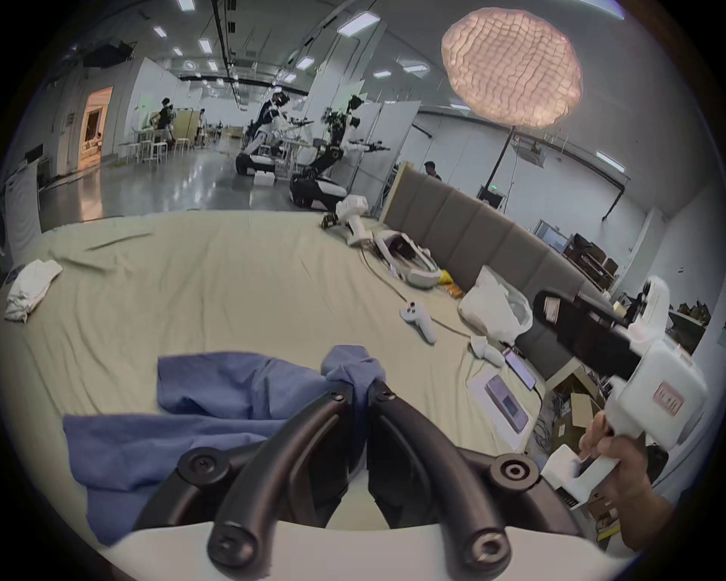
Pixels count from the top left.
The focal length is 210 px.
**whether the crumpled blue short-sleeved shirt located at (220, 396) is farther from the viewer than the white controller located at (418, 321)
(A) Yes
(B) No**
B

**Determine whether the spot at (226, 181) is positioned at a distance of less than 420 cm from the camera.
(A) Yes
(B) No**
A

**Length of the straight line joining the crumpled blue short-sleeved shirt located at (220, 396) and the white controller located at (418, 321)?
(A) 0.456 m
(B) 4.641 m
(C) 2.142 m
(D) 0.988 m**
A

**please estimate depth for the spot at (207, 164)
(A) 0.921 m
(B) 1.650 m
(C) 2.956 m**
C

